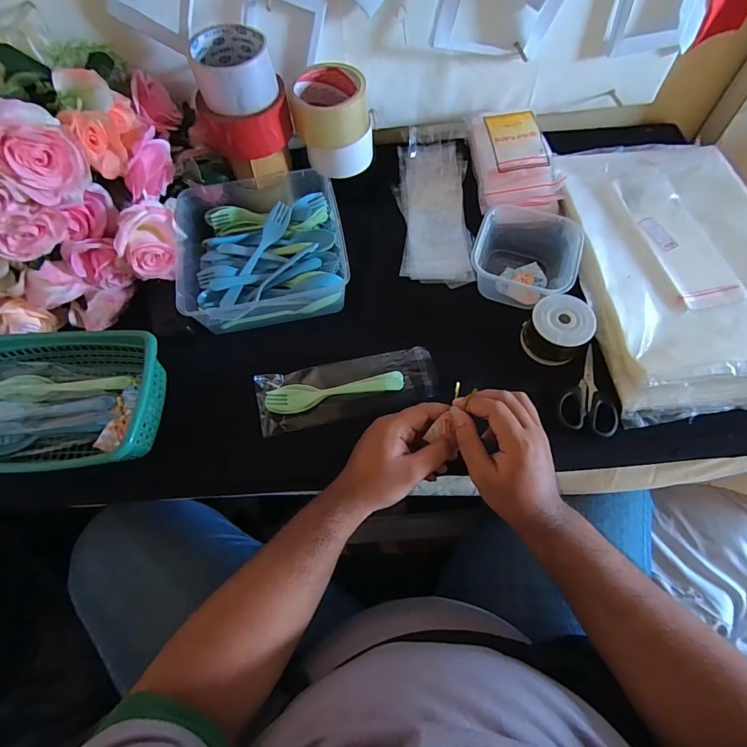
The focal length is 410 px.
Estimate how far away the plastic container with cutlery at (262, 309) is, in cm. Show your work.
Opposite edges: (176, 261), (349, 261)
Physical size ≈ 22.5 cm
Apparent size = 349 − 176 = 173 px
Depth = focal length × physical size / apparent size = 410 × 22.5 / 173 = 53.3 cm
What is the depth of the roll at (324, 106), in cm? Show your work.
Opposite edges: (328, 62), (328, 149)
Physical size ≈ 10.8 cm
Apparent size = 149 − 62 = 87 px
Depth = focal length × physical size / apparent size = 410 × 10.8 / 87 = 50.9 cm
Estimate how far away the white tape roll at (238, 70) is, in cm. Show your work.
Opposite edges: (233, 23), (233, 117)
Physical size ≈ 10.6 cm
Apparent size = 117 − 23 = 94 px
Depth = focal length × physical size / apparent size = 410 × 10.6 / 94 = 46.2 cm
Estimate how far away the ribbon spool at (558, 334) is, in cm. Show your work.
Opposite edges: (520, 331), (596, 331)
Physical size ≈ 8.8 cm
Apparent size = 596 − 520 = 76 px
Depth = focal length × physical size / apparent size = 410 × 8.8 / 76 = 47.5 cm
